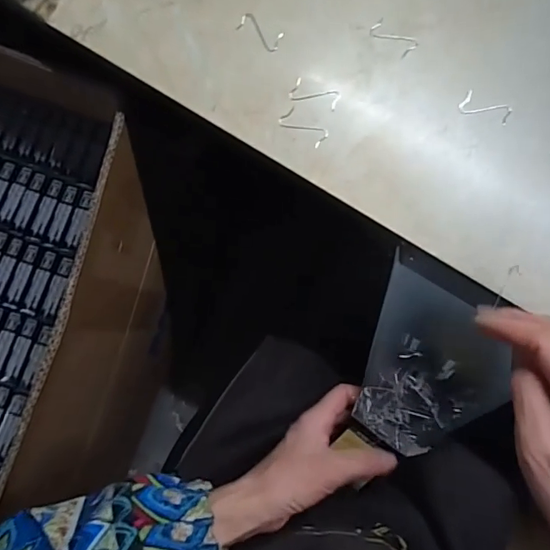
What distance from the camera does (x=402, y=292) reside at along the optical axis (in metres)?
0.34

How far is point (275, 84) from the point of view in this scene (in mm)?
325

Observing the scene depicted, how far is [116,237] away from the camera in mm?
426

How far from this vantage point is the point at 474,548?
1.490ft

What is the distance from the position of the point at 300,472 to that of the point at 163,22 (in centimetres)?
34.7

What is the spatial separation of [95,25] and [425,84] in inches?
9.70

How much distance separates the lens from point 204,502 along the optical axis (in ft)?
1.11

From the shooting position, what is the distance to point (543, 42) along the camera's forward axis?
12.11 inches

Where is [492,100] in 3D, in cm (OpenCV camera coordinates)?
(15.7, -12.5, 30.8)

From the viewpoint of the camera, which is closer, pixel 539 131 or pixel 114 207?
pixel 539 131

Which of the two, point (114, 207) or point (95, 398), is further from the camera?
point (95, 398)

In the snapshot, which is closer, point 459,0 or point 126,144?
point 459,0

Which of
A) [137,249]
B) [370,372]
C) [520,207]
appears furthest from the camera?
[137,249]

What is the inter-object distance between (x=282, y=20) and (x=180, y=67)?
8.3 centimetres

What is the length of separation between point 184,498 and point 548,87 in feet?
1.28

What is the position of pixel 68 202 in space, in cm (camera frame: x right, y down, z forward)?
(-21.9, -7.9, 50.8)

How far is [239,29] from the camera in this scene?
1.086ft

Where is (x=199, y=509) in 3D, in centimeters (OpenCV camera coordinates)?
(-5.1, 16.1, 33.3)

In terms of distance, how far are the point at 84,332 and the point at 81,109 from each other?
247 mm

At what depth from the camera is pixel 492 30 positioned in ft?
1.02

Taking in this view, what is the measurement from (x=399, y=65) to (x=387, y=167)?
77 mm

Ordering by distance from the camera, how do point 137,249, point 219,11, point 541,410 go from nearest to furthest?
point 541,410
point 219,11
point 137,249

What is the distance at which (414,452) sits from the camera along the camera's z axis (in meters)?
0.39
